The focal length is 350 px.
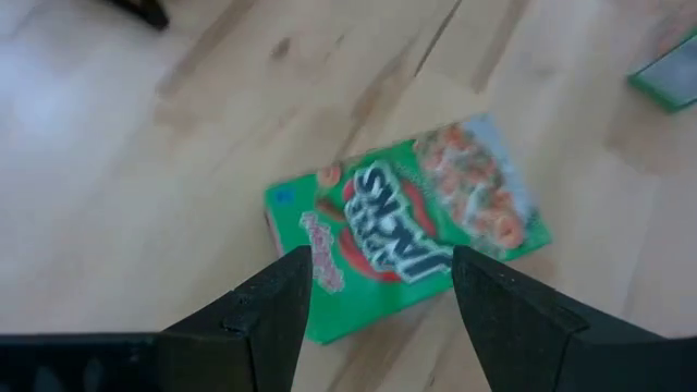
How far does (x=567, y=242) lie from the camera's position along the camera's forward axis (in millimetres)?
214

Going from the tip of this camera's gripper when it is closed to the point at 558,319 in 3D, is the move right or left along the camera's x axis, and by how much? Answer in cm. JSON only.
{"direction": "right", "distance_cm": 2.7}

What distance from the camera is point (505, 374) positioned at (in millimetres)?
77

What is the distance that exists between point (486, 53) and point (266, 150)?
0.553ft

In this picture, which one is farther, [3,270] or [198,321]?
[3,270]

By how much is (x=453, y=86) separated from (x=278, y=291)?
0.206m

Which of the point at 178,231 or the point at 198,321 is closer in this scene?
the point at 198,321

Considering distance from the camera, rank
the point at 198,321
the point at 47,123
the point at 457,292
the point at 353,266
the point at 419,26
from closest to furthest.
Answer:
the point at 198,321
the point at 457,292
the point at 353,266
the point at 47,123
the point at 419,26

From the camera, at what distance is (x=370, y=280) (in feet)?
0.489

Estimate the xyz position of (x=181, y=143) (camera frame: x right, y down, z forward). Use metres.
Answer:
(-0.099, -0.033, 0.204)

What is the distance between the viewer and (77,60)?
0.211 metres

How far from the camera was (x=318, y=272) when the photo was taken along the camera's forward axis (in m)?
0.148

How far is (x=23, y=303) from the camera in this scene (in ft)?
0.563

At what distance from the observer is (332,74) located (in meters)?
0.228

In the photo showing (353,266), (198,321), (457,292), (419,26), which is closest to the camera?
(198,321)

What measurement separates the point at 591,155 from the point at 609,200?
3.2 centimetres

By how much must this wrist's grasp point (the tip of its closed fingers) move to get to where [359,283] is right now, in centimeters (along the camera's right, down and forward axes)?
(-0.7, 1.6, 3.9)

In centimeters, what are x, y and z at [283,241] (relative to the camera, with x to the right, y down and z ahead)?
(-2.9, 1.8, 15.0)

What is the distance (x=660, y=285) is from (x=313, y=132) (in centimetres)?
23.1

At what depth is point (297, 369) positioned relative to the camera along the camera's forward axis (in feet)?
0.581

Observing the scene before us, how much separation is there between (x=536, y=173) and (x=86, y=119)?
274 millimetres

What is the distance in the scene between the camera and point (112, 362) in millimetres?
36

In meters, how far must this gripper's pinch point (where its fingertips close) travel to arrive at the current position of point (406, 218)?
0.053

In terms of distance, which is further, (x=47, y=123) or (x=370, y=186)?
(x=47, y=123)

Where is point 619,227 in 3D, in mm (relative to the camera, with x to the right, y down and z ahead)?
(169, 18, 221)

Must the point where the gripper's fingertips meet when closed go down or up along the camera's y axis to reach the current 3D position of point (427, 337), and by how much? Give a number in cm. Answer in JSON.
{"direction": "down", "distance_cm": 5.5}

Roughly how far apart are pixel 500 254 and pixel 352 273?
6.8 cm
